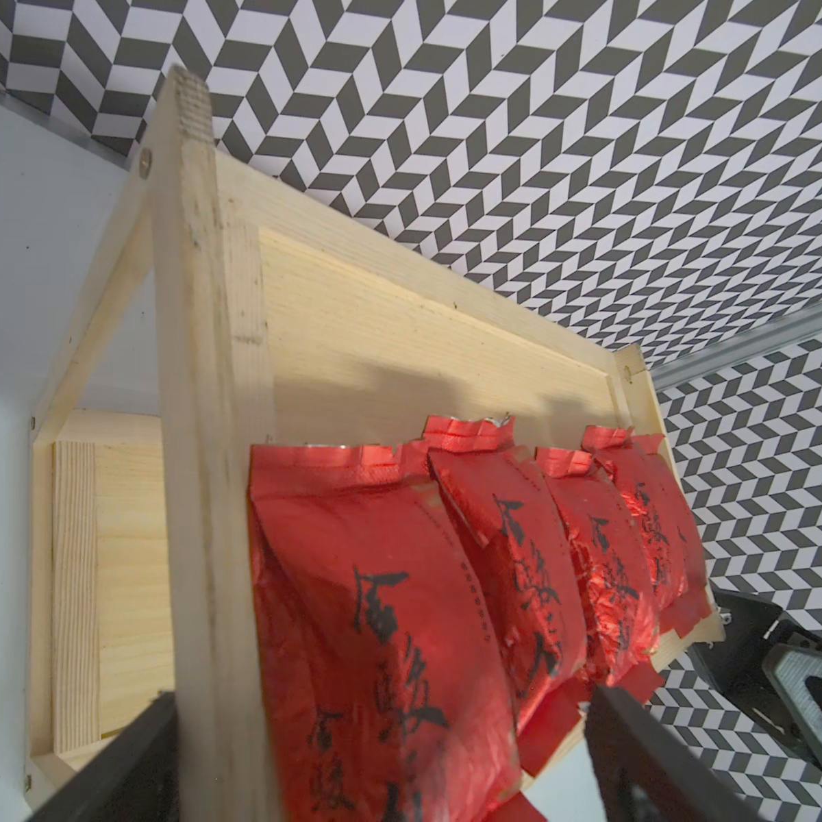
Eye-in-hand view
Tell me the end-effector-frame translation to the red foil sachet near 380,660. Right 0.1 cm / up 2.0 cm / back 0.7 cm.
